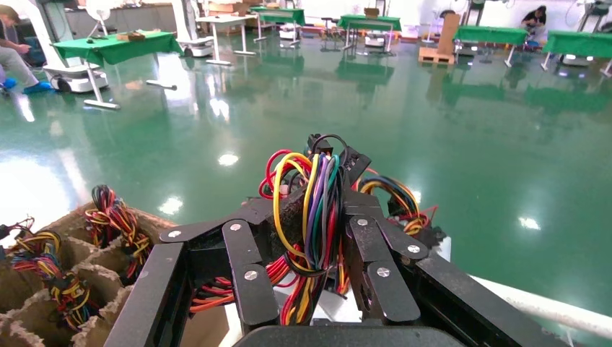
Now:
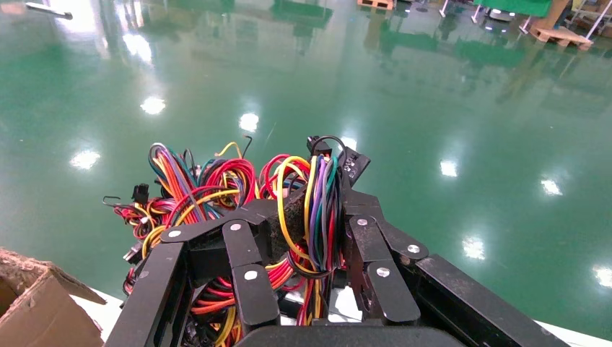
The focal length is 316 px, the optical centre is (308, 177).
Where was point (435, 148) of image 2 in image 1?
[508, 194]
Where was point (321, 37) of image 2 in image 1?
[383, 92]
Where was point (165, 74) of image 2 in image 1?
[245, 130]
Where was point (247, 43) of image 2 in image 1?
[315, 101]
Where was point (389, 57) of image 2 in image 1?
[453, 108]
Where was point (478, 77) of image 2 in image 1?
[555, 124]
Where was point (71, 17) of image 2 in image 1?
[175, 89]
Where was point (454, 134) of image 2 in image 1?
[528, 181]
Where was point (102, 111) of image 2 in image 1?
[195, 161]
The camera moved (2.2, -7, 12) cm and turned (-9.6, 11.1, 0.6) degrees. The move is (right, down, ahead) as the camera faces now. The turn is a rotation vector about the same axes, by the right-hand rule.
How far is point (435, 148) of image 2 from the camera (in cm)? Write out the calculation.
Same point in image 1: (508, 194)
Lens distortion: small
Without the rotation = (508, 194) rotated by (9.6, -11.1, -0.6) degrees = (431, 140)
Shift in y = 140 - 148 = -8 px, too small to triangulate
Depth ≈ 234.7 cm
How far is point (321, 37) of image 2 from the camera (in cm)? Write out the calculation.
Same point in image 1: (383, 92)
Lens distortion: small
Without the rotation = (383, 92) rotated by (9.6, -11.1, -0.6) degrees = (322, 35)
Shift in y = 35 - 37 = -2 px, too small to triangulate
Depth ≈ 398.9 cm
